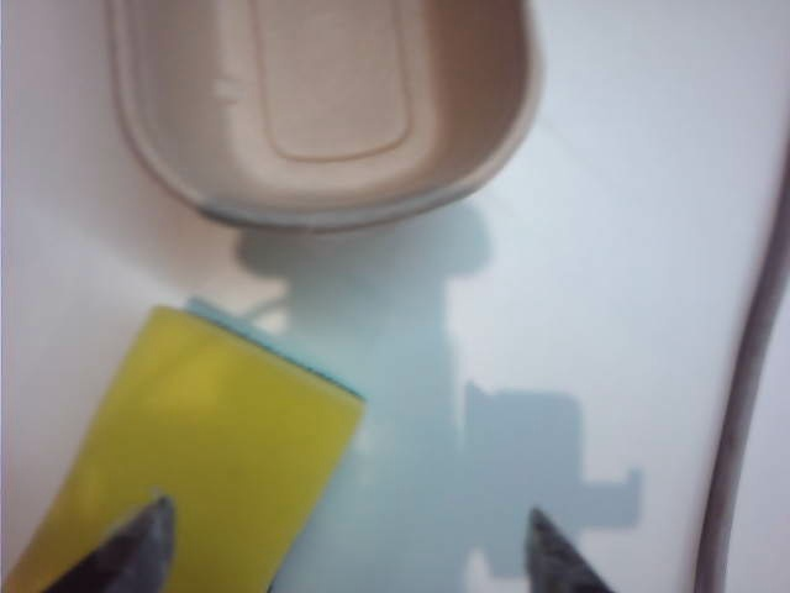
Q: Is the gripper to the left of the sponge in the image? Yes or no?
A: No.
Q: How far forward of the tool tip is the sponge, along the tool axis in cm?
A: 5.5
